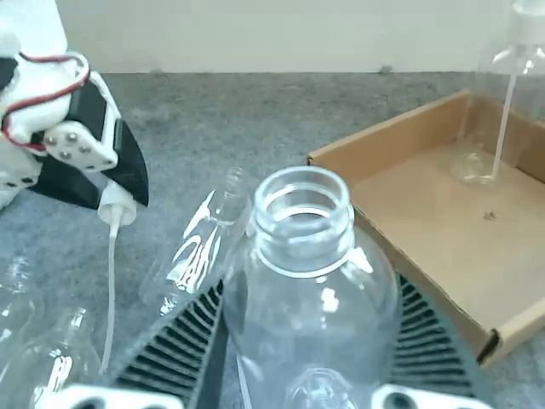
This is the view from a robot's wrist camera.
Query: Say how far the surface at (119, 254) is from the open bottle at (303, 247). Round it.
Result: About 0.21m
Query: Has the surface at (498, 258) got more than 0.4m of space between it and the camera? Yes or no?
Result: No
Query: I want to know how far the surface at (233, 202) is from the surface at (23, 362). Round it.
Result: About 0.16m
